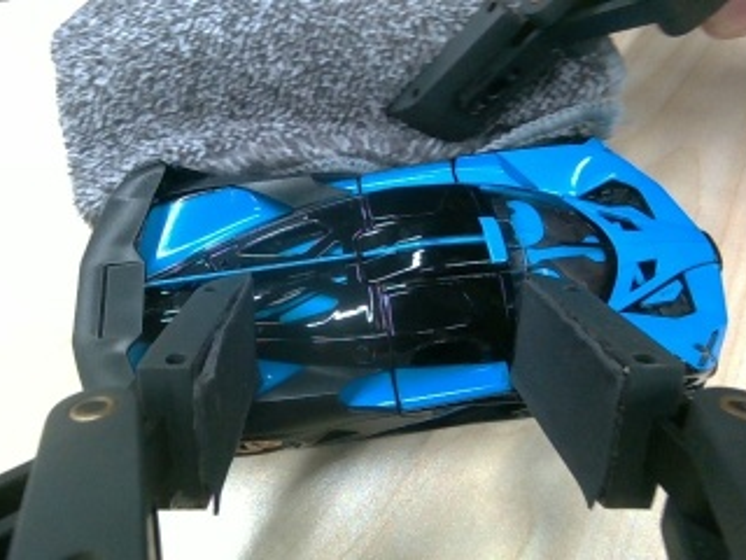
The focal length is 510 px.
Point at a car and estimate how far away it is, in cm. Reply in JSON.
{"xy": [390, 255], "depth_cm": 11.5}
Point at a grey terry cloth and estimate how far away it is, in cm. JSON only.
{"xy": [220, 87], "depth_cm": 13.4}
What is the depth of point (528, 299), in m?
0.087
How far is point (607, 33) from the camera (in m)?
0.112
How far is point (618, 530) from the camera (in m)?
0.112
